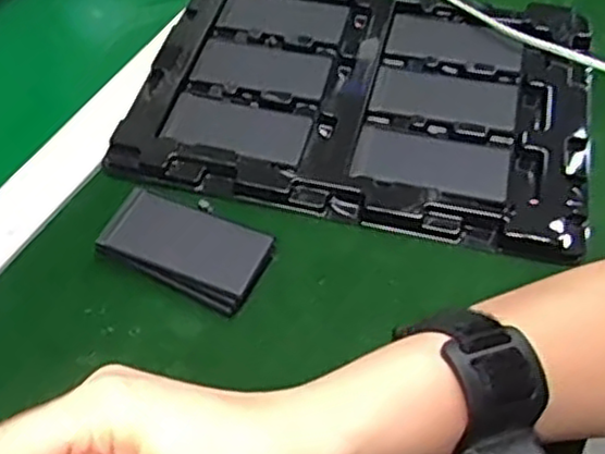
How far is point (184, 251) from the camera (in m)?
0.404
